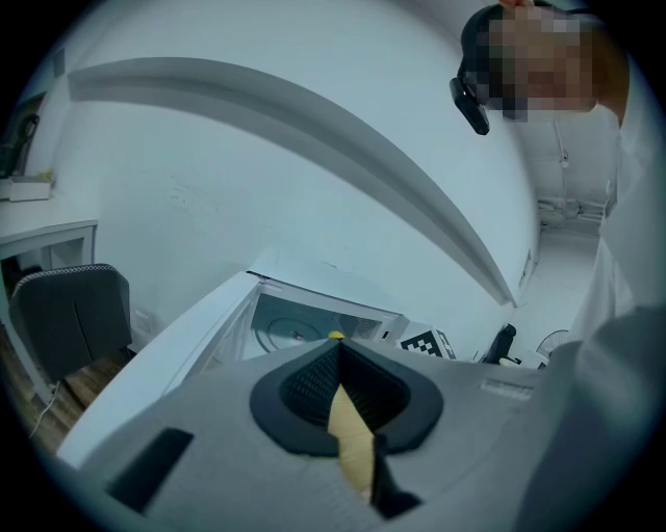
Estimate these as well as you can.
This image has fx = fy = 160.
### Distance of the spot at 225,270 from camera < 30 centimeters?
No.

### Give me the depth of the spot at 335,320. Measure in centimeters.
55.7 centimeters from the camera.

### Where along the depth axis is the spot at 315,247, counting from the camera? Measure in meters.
The spot at 315,247 sits about 0.633 meters away.

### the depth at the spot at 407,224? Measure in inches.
29.2 inches from the camera.

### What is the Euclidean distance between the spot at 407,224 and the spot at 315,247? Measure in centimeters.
Roughly 47.5 centimeters.

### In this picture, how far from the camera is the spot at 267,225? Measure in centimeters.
55.7 centimeters or so.

